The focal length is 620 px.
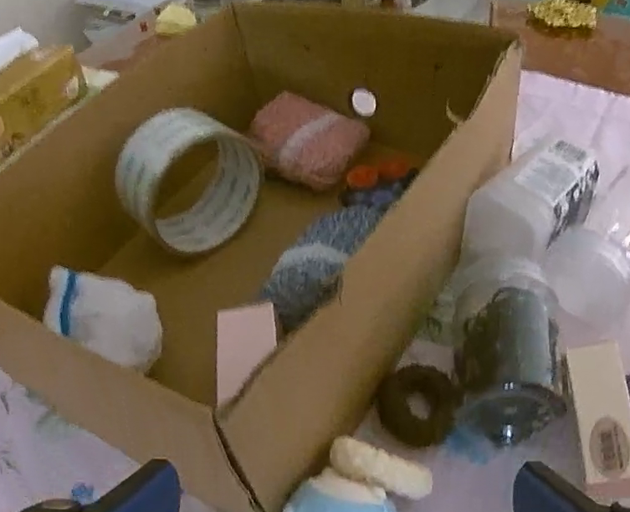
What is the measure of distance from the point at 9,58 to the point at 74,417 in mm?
389

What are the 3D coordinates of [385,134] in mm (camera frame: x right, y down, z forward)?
(50, -89, 448)

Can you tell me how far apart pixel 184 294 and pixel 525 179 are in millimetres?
206

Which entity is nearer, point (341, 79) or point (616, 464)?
point (616, 464)

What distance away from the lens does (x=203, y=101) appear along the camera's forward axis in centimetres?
44.1

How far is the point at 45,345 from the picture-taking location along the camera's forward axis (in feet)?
0.766

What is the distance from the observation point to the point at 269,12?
426 mm

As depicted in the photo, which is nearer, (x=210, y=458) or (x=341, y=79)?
(x=210, y=458)

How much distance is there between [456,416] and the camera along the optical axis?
26.0cm

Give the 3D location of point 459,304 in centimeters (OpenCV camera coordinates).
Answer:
(6.9, 2.3, 29.4)

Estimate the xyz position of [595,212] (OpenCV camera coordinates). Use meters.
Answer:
(0.149, -0.026, 0.311)

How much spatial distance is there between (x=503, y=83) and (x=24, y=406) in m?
0.326

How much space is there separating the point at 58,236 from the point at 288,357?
225mm

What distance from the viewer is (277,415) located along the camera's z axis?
0.674 feet

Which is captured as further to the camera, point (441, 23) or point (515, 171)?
point (441, 23)

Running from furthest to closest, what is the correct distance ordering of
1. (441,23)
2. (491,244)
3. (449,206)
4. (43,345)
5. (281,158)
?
1. (281,158)
2. (441,23)
3. (491,244)
4. (449,206)
5. (43,345)

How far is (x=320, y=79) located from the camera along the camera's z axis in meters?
0.449

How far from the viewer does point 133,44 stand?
27.54 inches

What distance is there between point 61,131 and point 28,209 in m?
0.050

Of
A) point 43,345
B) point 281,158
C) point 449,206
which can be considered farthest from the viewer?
point 281,158

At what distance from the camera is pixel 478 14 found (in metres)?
0.541

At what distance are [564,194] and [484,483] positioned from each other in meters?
0.152

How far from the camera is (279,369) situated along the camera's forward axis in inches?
7.72
